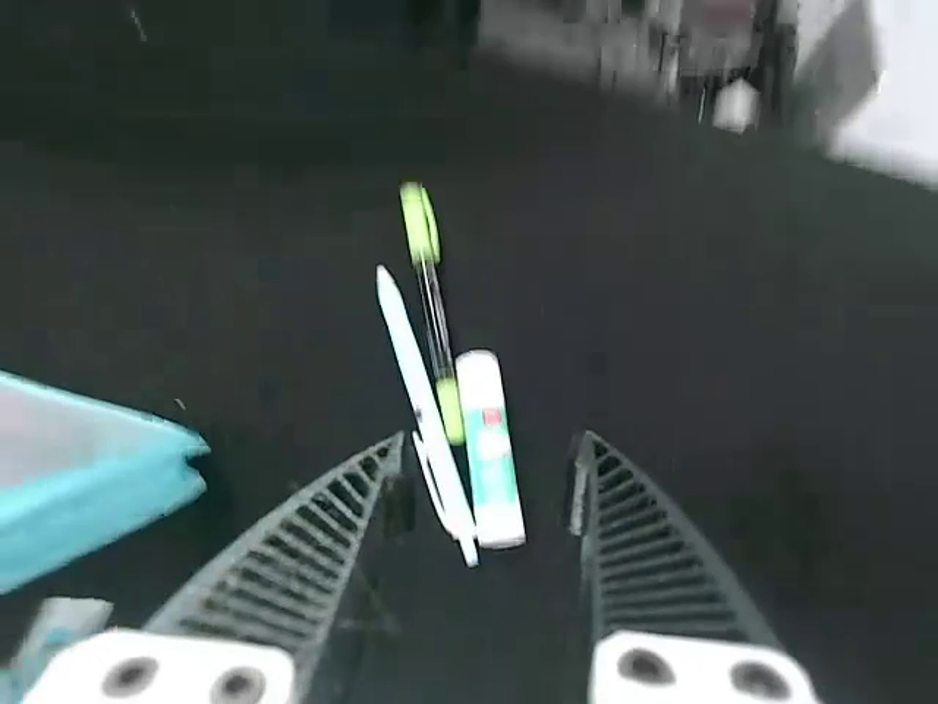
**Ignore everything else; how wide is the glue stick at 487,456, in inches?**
0.7 in.

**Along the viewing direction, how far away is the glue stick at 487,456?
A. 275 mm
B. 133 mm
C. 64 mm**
A

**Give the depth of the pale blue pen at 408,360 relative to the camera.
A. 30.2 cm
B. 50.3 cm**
A

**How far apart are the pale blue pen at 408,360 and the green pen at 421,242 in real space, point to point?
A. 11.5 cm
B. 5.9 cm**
B

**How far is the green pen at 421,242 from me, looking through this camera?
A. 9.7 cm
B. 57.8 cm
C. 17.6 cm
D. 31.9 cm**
D

